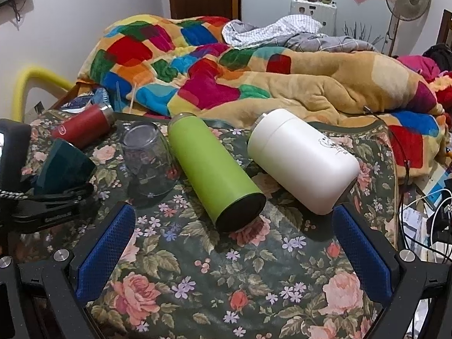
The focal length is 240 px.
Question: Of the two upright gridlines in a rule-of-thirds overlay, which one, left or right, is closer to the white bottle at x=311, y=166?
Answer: right

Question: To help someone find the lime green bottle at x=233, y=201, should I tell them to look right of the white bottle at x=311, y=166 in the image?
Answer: no

